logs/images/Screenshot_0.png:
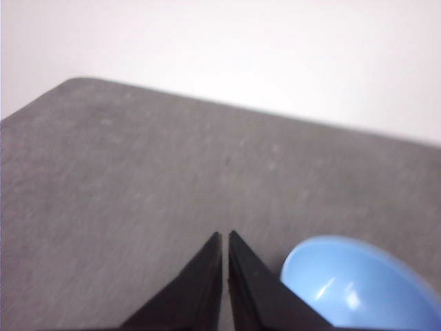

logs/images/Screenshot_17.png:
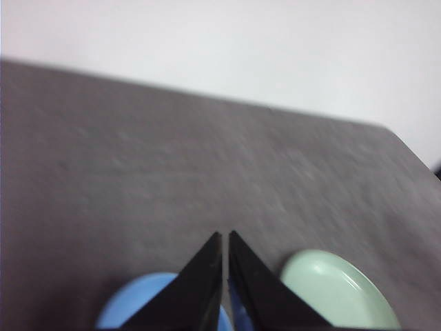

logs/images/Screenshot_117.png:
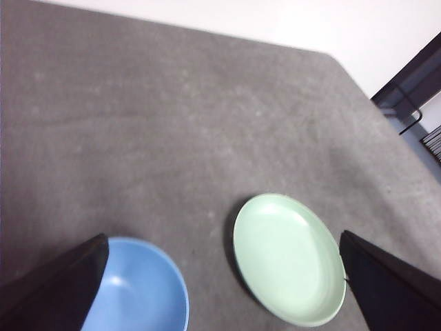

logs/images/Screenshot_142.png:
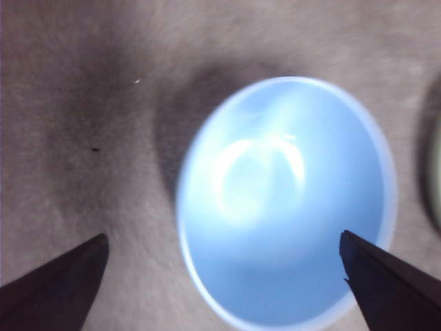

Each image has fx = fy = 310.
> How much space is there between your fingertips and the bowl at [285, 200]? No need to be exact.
~4 inches
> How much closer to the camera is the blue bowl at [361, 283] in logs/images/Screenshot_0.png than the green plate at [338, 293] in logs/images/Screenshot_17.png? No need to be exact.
7 inches
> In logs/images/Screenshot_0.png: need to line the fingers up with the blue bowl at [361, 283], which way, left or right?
Right
